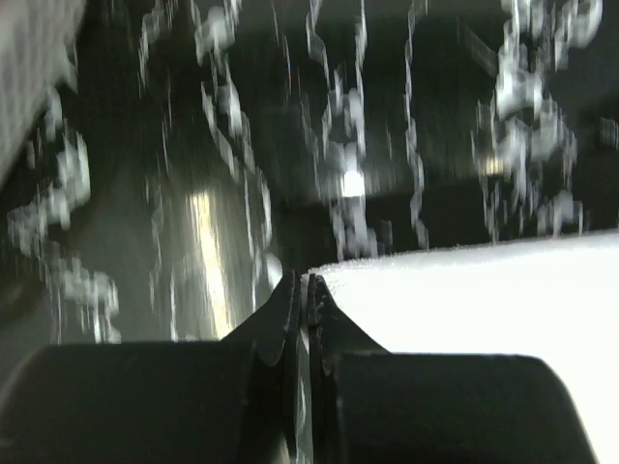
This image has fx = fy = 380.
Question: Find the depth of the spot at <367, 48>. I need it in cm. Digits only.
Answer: 20

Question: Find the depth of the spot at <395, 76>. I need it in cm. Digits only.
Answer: 20

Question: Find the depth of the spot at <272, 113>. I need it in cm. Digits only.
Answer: 20

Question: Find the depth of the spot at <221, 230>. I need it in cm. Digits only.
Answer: 22

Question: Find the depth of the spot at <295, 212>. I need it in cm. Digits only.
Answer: 22

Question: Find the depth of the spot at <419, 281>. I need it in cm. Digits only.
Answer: 22

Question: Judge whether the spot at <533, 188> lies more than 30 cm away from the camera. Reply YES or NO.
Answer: NO

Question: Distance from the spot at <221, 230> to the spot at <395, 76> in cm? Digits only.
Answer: 13

